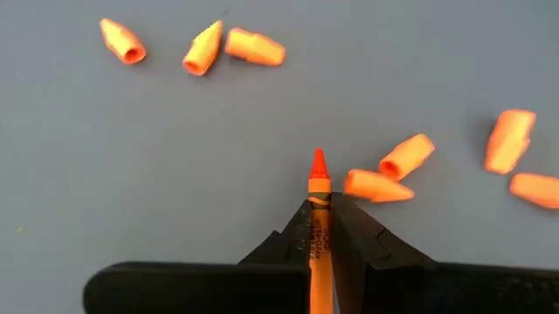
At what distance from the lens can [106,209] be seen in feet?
0.365

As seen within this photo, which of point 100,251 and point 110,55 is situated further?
point 110,55

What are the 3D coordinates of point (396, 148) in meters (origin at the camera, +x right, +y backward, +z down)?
(0.045, -0.110, -0.004)

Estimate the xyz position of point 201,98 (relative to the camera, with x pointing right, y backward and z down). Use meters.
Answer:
(-0.035, -0.123, -0.026)

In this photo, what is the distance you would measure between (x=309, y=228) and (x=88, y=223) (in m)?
0.090

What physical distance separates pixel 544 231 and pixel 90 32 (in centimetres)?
21.1

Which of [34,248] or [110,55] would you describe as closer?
[34,248]

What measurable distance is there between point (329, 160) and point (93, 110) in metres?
0.104

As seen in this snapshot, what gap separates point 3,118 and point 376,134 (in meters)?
0.161

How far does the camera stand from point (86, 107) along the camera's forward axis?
12.3 cm

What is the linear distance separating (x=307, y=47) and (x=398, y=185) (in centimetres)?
7.2

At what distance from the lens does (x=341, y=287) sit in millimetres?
75

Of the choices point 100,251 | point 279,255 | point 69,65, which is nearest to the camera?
point 279,255

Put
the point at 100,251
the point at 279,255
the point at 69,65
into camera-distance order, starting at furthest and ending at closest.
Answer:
the point at 69,65 > the point at 100,251 > the point at 279,255

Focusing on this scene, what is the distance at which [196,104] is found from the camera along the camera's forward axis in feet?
0.400

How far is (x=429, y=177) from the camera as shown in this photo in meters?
0.112

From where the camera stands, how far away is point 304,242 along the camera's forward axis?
0.067 m

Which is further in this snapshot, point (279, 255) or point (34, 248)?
point (34, 248)

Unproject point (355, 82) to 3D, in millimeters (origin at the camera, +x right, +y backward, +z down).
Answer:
(32, -123, -34)

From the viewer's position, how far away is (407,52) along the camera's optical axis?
126mm

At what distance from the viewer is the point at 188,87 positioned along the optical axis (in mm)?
124

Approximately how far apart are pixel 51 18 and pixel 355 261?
17.1 cm

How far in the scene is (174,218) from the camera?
0.110 metres
